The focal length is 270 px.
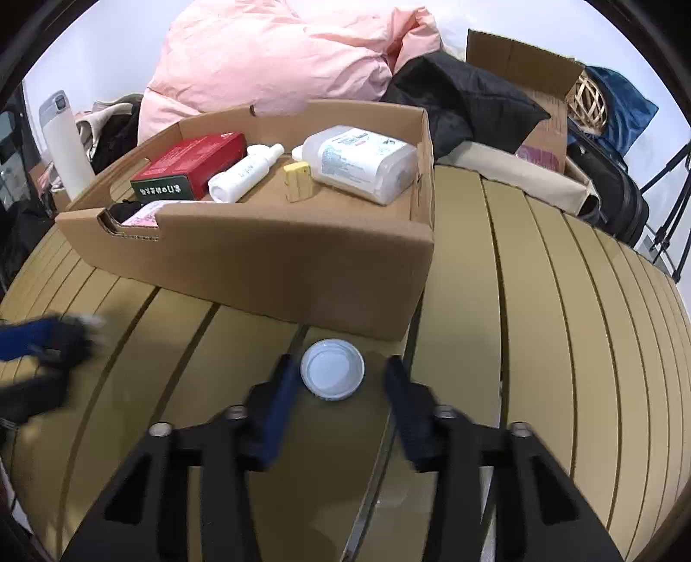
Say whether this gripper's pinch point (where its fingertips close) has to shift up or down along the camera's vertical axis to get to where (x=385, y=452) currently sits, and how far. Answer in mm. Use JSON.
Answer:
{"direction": "down", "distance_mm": 35}

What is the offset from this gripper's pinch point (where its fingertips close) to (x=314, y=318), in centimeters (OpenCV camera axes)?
(-1.4, -2.4, 0.3)

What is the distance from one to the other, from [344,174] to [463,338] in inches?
5.52

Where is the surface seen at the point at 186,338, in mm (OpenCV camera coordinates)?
(-91, 27, 137)

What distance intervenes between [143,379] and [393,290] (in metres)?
0.147

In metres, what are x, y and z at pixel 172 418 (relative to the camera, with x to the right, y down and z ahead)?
(-0.089, 0.066, 0.107)

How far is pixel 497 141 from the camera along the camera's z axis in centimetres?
24.3

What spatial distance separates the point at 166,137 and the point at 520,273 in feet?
1.320

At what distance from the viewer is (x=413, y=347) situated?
135 millimetres

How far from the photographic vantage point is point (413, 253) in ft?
0.275

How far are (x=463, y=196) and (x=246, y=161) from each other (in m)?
0.205

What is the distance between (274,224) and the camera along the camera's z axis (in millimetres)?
87

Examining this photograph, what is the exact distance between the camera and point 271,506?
8.6 centimetres

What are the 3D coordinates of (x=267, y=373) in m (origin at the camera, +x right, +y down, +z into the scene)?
(-0.037, 0.040, 0.125)

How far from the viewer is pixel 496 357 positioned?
0.127 meters

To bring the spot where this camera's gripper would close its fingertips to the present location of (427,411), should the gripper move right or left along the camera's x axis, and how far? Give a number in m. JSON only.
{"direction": "right", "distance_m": 0.028}

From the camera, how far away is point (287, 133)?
0.242 m

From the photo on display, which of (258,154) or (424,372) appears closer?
(424,372)

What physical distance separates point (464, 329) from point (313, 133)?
9.08 inches

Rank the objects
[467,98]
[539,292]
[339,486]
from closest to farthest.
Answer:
[339,486] < [539,292] < [467,98]

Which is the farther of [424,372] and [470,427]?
[424,372]

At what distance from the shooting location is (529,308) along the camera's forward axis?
0.478ft

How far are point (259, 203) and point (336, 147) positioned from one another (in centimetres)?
8.0

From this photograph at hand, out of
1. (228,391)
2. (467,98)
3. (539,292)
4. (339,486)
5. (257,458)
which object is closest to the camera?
(257,458)

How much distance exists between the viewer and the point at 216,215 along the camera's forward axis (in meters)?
0.090

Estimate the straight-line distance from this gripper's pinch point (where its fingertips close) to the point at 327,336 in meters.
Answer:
0.018

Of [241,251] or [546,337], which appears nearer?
[241,251]
